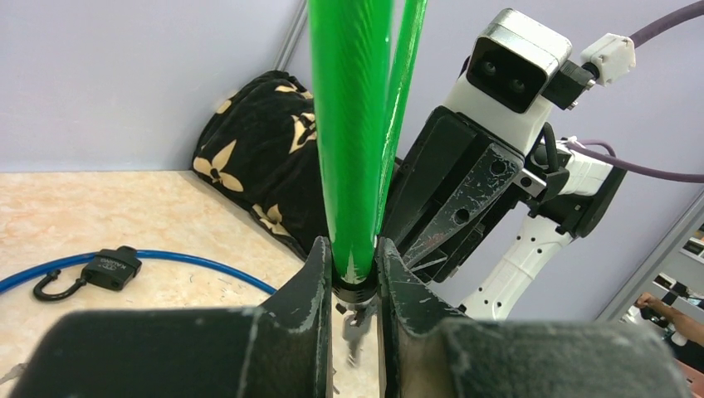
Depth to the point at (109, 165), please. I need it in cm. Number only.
75.9
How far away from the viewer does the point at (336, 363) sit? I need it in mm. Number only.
552
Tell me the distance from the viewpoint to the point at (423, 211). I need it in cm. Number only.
20.6
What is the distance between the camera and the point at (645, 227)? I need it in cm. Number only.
74.4
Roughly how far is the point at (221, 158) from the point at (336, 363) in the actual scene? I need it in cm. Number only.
54.0
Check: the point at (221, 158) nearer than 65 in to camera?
Yes.
